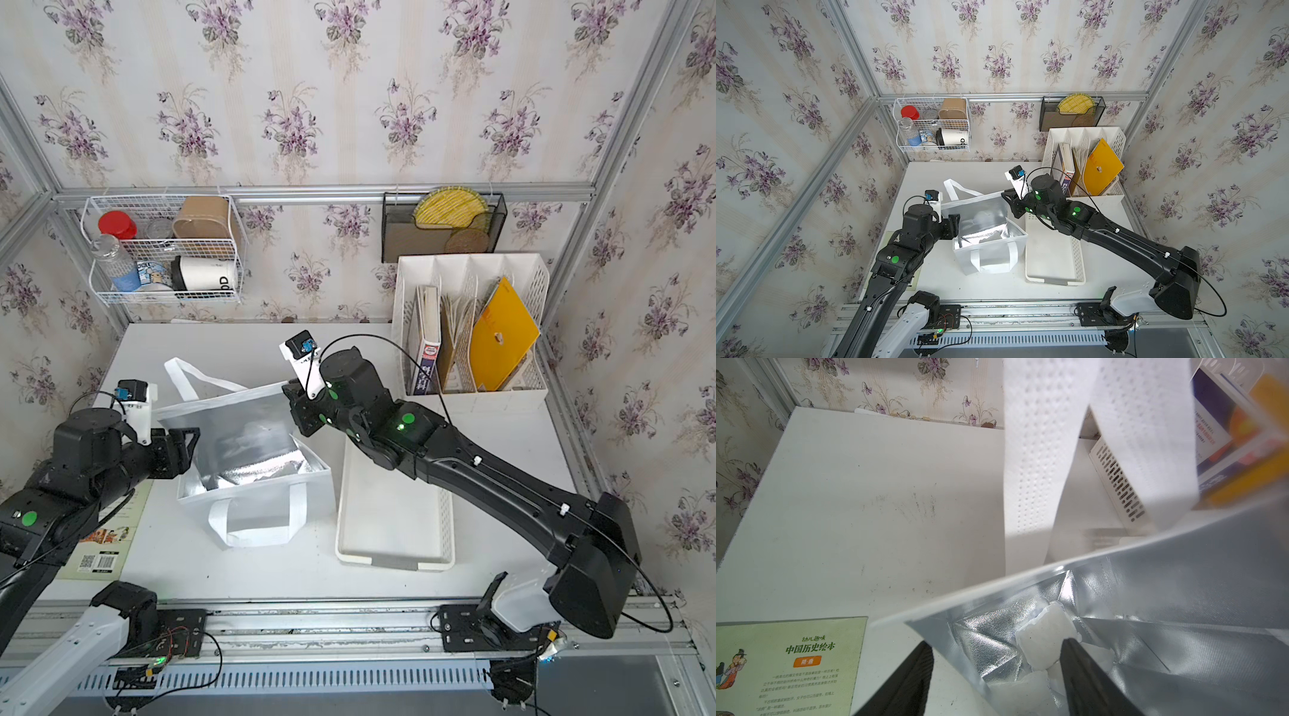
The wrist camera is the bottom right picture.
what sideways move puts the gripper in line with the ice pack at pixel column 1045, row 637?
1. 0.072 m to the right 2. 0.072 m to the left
1.
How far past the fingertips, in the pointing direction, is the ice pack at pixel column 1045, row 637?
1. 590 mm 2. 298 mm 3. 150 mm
3.
